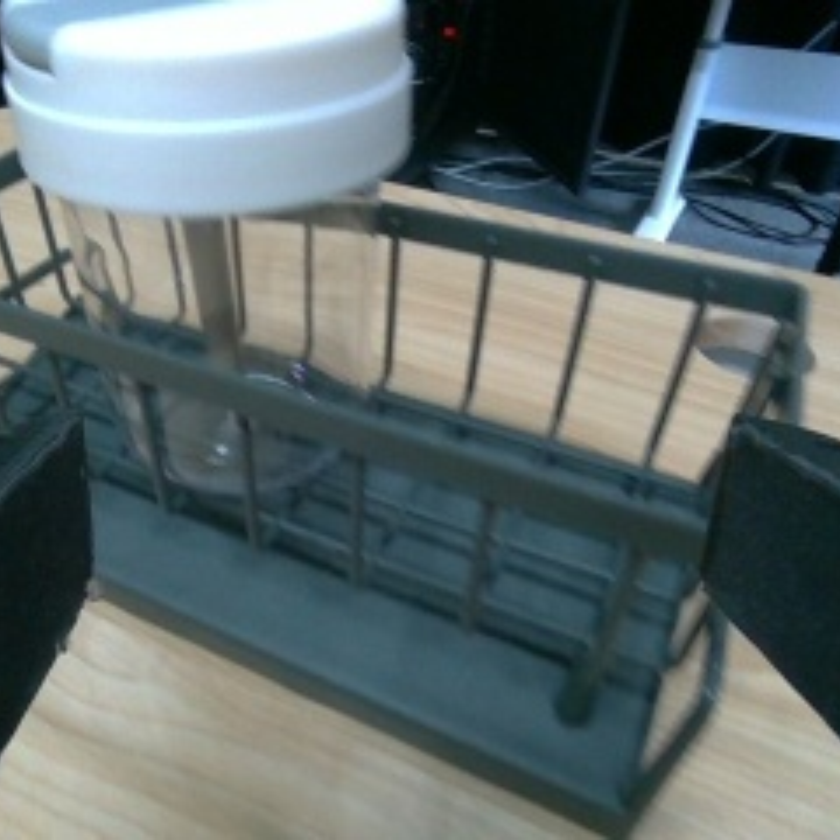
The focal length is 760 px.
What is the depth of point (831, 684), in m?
0.073
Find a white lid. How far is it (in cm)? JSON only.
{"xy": [204, 106], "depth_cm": 12.8}
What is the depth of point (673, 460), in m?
0.278
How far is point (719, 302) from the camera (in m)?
0.184
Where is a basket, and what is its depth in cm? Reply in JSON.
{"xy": [439, 568], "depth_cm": 20.7}
